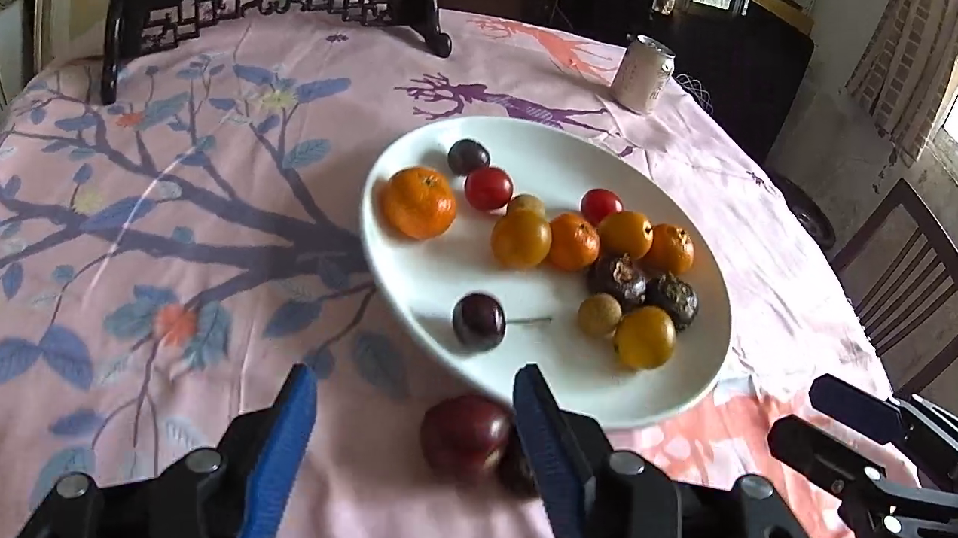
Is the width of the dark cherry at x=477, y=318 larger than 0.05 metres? No.
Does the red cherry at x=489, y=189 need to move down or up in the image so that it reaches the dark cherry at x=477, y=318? Down.
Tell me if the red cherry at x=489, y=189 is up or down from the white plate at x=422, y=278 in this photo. Up.
